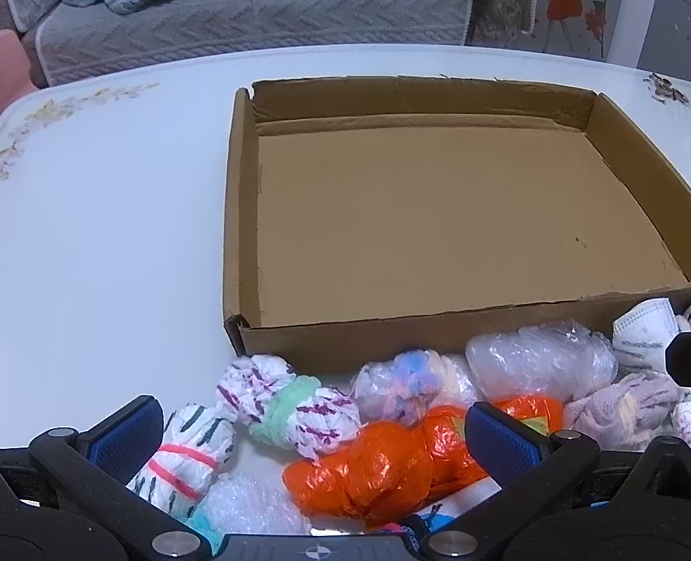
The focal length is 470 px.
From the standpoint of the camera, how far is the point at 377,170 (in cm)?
33.6

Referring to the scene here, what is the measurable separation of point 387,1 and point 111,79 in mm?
817

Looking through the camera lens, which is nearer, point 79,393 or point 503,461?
point 503,461

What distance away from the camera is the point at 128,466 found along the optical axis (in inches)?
4.20

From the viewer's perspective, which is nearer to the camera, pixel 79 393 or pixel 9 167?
pixel 79 393

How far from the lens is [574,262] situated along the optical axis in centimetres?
28.1

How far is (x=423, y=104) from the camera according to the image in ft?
1.213

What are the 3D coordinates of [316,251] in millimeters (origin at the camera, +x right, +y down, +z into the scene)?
(-17, -18, 281)

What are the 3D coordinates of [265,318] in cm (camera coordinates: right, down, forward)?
(-4.3, 2.0, 24.9)

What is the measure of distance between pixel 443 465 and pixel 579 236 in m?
0.203

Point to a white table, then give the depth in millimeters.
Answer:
(68, 281), 269 millimeters

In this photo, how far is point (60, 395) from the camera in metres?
0.217

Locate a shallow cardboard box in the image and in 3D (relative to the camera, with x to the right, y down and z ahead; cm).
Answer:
(444, 327), at (4.5, 2.1, 20.8)

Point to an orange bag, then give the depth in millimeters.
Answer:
(400, 467), 161 millimeters

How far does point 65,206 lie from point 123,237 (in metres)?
0.077

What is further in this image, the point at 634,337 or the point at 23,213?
the point at 23,213

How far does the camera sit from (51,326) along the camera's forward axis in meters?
0.245

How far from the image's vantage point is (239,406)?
0.196 meters

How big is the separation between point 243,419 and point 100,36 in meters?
1.132

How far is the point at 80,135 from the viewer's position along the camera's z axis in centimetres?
38.6
